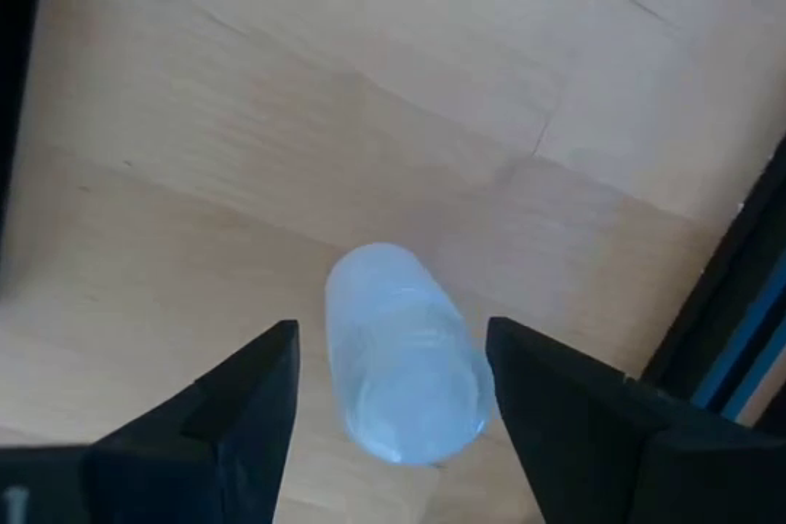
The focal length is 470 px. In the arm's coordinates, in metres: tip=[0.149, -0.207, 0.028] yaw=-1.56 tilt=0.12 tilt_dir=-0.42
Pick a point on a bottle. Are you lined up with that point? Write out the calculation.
Bottle: at (411, 371)
Where the gripper would land: (398, 336)
Error right in the image ≈ 0.001 m
Error up in the image ≈ -0.001 m
Image right, in the arm's axes = (cos(yaw), sin(yaw)) = (cos(-1.56), sin(-1.56)) = (0.011, -1.000)
Image up, in the arm's axes = (-sin(yaw), cos(yaw)) = (1.000, 0.011)
Move = error right * image right + error up * image up = 0.001 * (0.011, -1.000) + (-0.001) * (1.000, 0.011) = (-0.001, -0.001) m
Goal = tip + move = (0.149, -0.207) + (-0.001, -0.001) = (0.148, -0.208) m
Distance to move = sqrt((-0.001)^2 + (-0.001)^2) = 0.001 m
Lined up (within 0.02 m)? 0.001 < 0.02, so yes
